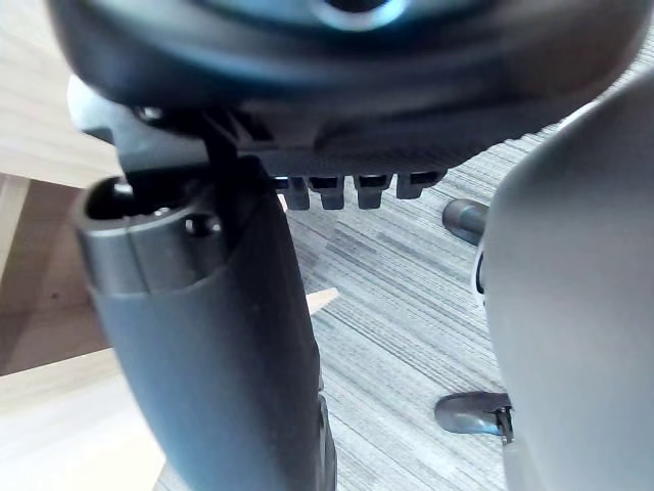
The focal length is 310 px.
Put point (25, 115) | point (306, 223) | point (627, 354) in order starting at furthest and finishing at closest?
point (306, 223)
point (25, 115)
point (627, 354)

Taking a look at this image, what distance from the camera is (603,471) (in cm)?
10.0

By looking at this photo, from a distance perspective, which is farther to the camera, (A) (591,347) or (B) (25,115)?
(B) (25,115)

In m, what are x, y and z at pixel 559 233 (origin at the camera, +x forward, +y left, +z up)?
(0.120, -0.088, 0.006)

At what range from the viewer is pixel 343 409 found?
0.65 metres

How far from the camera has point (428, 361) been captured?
1.960 ft

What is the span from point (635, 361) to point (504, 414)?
0.54 metres

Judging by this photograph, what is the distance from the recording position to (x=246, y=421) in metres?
0.06

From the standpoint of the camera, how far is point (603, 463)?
0.10 meters

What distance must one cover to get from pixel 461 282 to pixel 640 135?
511mm

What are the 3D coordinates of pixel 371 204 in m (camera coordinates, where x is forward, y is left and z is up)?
(0.140, -0.017, 0.020)

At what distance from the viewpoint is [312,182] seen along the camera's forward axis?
0.371 feet

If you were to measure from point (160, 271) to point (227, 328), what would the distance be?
0.051ft

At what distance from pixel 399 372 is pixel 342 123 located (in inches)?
24.99

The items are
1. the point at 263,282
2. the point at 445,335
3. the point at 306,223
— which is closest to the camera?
the point at 263,282

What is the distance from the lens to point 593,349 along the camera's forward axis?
104 mm

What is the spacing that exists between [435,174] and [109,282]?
8.9cm

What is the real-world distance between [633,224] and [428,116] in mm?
92

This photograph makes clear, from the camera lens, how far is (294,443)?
77mm

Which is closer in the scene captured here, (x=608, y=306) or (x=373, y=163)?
(x=373, y=163)

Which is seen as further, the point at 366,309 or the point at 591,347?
the point at 366,309

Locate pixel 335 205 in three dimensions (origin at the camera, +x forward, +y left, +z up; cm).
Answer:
(14.9, -0.1, 2.1)

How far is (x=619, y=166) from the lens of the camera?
0.341 feet
